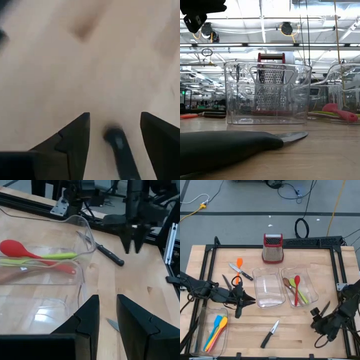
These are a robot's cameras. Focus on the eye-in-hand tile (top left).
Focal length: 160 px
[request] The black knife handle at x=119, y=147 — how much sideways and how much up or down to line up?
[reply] Right by 1cm, then down by 5cm
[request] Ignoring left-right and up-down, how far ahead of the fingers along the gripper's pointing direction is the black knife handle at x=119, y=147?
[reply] 3cm
